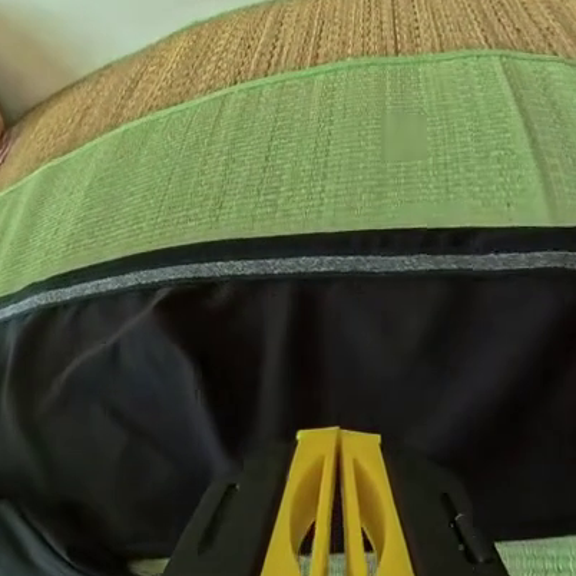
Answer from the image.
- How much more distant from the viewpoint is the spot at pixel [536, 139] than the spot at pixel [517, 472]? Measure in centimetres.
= 10.4
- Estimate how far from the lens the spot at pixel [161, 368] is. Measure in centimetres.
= 24.5
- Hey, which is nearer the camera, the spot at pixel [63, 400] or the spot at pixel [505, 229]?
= spot at pixel [505, 229]
